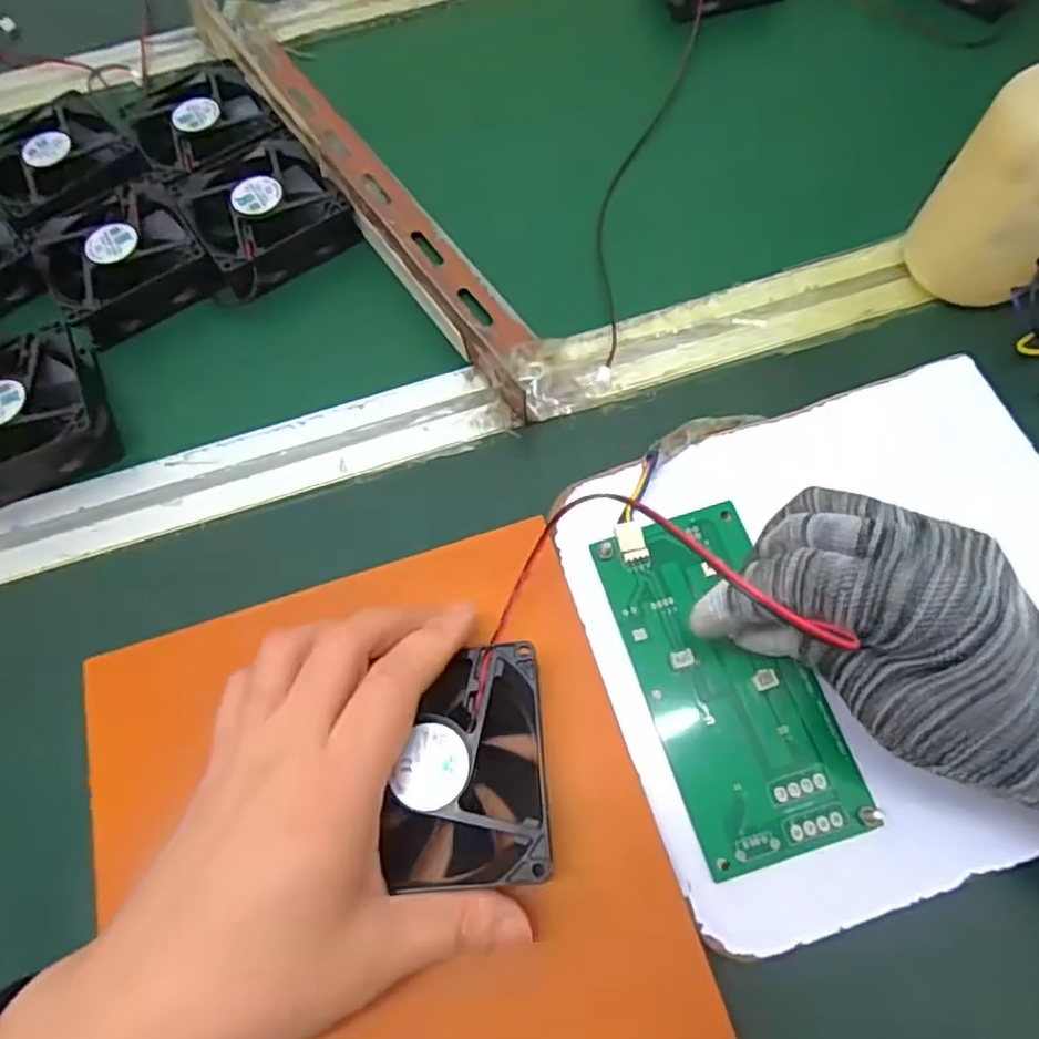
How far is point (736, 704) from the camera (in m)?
0.274
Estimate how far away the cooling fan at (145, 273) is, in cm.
40.2
